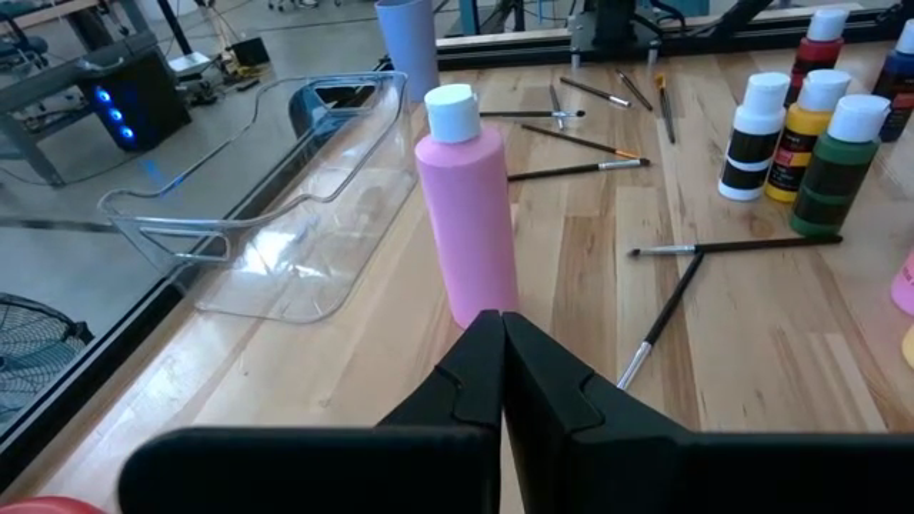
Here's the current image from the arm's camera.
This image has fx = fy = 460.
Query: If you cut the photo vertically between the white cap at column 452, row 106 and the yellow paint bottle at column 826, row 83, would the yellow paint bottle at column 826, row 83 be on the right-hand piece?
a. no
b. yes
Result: b. yes
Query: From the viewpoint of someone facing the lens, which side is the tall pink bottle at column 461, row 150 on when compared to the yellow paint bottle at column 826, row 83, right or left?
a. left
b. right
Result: b. right
